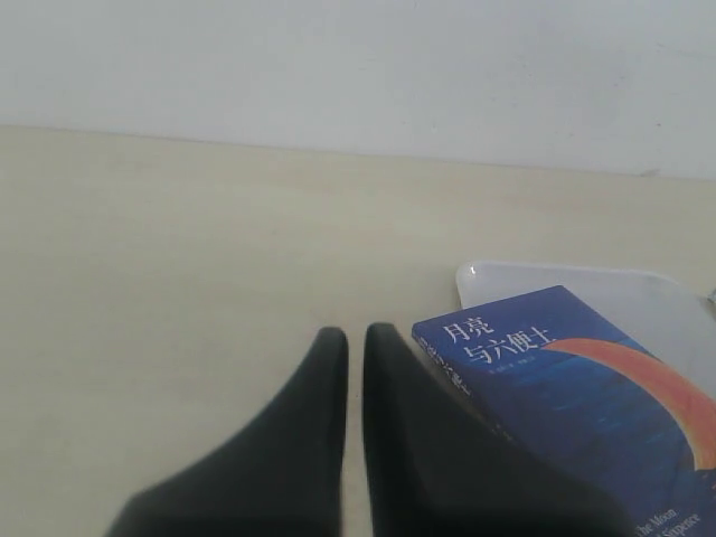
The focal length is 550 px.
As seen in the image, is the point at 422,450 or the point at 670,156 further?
the point at 670,156

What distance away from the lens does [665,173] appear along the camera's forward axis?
689 millimetres

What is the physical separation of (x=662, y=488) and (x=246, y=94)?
549mm

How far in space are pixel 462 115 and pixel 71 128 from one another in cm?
47.3

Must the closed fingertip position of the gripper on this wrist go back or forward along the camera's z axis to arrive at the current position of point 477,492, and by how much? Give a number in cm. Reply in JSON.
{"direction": "back", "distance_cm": 6.3}

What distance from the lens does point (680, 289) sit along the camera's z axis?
0.485 m

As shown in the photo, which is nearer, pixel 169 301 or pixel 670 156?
pixel 169 301

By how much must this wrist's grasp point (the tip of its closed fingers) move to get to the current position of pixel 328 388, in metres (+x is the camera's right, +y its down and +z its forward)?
(-0.006, -0.009, -0.033)

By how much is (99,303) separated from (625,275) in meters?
0.437

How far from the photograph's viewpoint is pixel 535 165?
68.7 cm

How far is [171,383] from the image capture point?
0.353 meters

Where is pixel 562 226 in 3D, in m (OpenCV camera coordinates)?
(0.212, -0.018, 0.569)

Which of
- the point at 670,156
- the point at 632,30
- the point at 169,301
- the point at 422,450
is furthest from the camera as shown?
the point at 670,156

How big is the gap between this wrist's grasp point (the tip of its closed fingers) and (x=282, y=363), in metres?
0.266

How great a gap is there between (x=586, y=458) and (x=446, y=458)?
276 millimetres

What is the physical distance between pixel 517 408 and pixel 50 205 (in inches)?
17.86

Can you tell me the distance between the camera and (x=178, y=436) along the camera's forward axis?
1.051ft

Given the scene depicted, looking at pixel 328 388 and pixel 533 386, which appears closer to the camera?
pixel 328 388

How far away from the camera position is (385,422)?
8.4 cm

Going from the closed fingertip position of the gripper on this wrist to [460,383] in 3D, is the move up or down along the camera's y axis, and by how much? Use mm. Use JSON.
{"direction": "down", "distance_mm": 55}

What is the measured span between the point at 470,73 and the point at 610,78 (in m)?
0.157

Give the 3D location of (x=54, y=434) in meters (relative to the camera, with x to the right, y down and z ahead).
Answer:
(-0.171, 0.108, 0.316)

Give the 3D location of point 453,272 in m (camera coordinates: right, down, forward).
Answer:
(0.086, 0.025, 0.482)

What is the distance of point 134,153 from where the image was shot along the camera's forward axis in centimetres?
64.0

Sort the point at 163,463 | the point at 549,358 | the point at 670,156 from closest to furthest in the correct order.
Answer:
the point at 163,463
the point at 549,358
the point at 670,156

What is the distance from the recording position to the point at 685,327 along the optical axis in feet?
1.436

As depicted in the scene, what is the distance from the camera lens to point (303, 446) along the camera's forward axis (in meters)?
0.069
